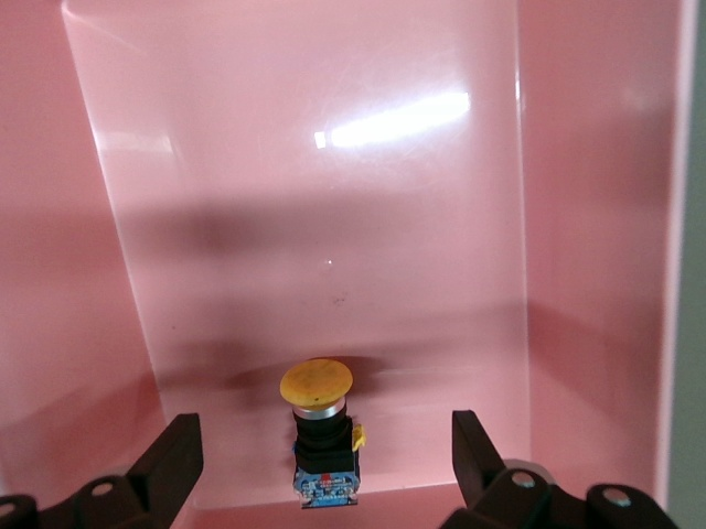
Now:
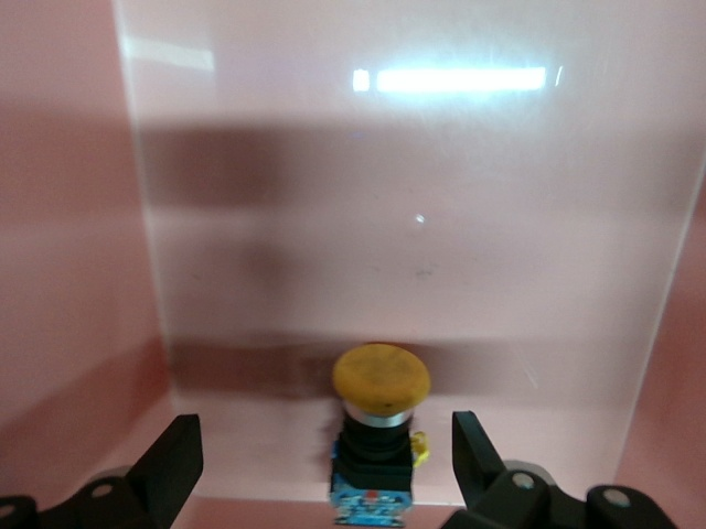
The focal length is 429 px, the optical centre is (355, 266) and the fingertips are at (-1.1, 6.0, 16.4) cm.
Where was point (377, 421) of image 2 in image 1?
[316, 415]
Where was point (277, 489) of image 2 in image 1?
[261, 495]
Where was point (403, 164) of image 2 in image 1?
[309, 225]
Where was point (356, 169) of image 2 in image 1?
[277, 232]
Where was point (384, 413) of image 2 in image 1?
[317, 407]
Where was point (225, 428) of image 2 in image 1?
[210, 445]
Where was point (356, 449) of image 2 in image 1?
[306, 441]
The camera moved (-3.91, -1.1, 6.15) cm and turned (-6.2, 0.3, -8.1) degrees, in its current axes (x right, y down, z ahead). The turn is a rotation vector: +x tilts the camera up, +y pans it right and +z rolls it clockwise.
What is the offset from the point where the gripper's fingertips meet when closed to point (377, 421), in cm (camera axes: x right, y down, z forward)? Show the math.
Same point in image 1: (316, 415)
Lens distortion: small
Without the rotation = (316, 415) rotated by (6.2, -0.3, 8.1) degrees = (298, 358)
Disparity in x = 298 - 377 = -79 px
Pixels from centre = 298 - 355 = -57 px
Depth = (focal length × move right - pixels from centre × move ahead) / disparity = (429 × (-3.91) - (-57) × 6.15) / (-79) = (-1677.39 - (-350.55)) / (-79) = -1326.84 / (-79) = 16.8 cm
Right of the camera = (x - centre x) × depth / focal length = (377 - 355) × 16.8 / 429 = 0.9 cm
Down from the camera = (y - centre y) × depth / focal length = (421 - 266) × 16.8 / 429 = 6.1 cm
From the fingertips = (right, down, depth) - fingertips = (0.9, 6.1, 16.8) - (-1.1, 6.0, 16.4) = (2.0, 0.1, 0.4) cm
Is that point where the fingertips would close? yes
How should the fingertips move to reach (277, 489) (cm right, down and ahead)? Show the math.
Same point in image 1: (261, 495)
Lens distortion: small
Without the rotation = (261, 495) rotated by (6.2, -0.3, 8.1) degrees = (236, 424)
Disparity in y = 424 - 489 = -65 px
Pixels from centre = 424 - 266 = 158 px
Depth = (focal length × move down - pixels from centre × move ahead) / disparity = (429 × (-1.1) - 158 × 6.15) / (-65) = (-471.9 - 971.7) / (-65) = -1443.6 / (-65) = 22.2 cm
Right of the camera ≈ -4.1 cm
Down from the camera ≈ 11.7 cm
From the fingertips = (right, down, depth) - fingertips = (-4.1, 11.7, 22.2) - (-1.1, 6.0, 16.4) = (-3.0, 5.7, 5.8) cm
Is that point where the fingertips would close? no
